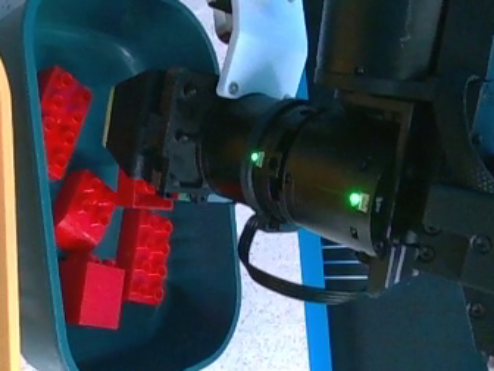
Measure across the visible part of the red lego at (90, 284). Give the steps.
Physical size ≈ 4.2 cm
Opposite edges: (86, 326), (94, 257)
Size in pixels = √((94 − 86)² + (326 − 257)²) = 69 px
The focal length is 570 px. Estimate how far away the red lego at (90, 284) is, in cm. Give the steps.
Depth = focal length × physical size ÷ size in pixels = 570 × 4.2 ÷ 69 = 34.7 cm
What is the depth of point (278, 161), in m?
0.254
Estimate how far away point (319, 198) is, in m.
0.238
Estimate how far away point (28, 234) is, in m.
0.293
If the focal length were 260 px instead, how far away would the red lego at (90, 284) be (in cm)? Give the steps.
Depth = focal length × physical size ÷ size in pixels = 260 × 4.2 ÷ 69 = 15.8 cm
